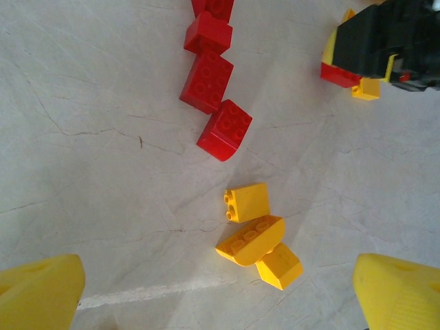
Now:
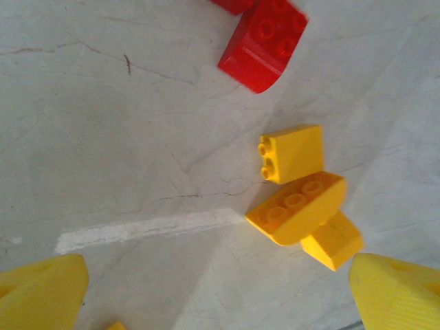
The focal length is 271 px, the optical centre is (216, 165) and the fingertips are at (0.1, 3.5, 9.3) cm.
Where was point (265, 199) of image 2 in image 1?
[229, 235]
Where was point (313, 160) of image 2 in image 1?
[262, 206]
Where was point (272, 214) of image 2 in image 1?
[234, 245]
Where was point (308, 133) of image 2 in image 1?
[257, 187]
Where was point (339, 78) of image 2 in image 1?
[277, 152]
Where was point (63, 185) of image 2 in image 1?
[92, 218]
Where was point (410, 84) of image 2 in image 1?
[328, 157]
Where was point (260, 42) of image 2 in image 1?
[222, 131]
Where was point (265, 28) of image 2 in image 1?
[225, 123]
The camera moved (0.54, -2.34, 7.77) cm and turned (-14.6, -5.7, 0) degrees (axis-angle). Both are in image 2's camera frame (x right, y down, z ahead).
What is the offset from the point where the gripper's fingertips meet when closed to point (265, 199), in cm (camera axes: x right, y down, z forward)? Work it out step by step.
In image 1: (229, 235)
Lens distortion: small
Without the rotation = (229, 235) rotated by (14.6, 5.7, 0) degrees = (256, 165)
Disparity in y = 165 - 199 = -34 px
Pixels from centre = 165 - 165 = 0 px
Depth = (focal length * move down - pixels from centre * move ahead) / disparity = (271 * (-2.34) - 0 * 7.77) / (-34) = (-634.14 - 0) / (-34) = -634.14 / (-34) = 18.7 cm
Right of the camera = (x - centre x) * depth / focal length = (265 - 216) * 18.7 / 271 = 3.4 cm
Down from the camera = (y - centre y) * depth / focal length = (199 - 165) * 18.7 / 271 = 2.3 cm
Offset = (right, down, depth) - fingertips = (3.4, 2.3, 18.7) - (0.1, 3.5, 9.3) = (3.3, -1.2, 9.4) cm
Would the fingertips close on that exact spot? no
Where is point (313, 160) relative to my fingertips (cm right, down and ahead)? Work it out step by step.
In image 1: (262, 206)
Lens distortion: small
Without the rotation = (262, 206) rotated by (14.6, 5.7, 0) degrees = (290, 137)
Disparity in x = 290 - 313 = -23 px
Pixels from centre = 290 - 216 = 74 px
Depth = (focal length * move right - pixels from centre * move ahead) / disparity = (271 * 0.54 - 74 * 7.77) / (-23) = (146.34 - 574.98) / (-23) = -428.64 / (-23) = 18.6 cm
Right of the camera = (x - centre x) * depth / focal length = (313 - 216) * 18.6 / 271 = 6.7 cm
Down from the camera = (y - centre y) * depth / focal length = (160 - 165) * 18.6 / 271 = -0.3 cm
Offset = (right, down, depth) - fingertips = (6.7, -0.3, 18.6) - (0.1, 3.5, 9.3) = (6.6, -3.8, 9.3) cm
Would the fingertips close on that exact spot? no
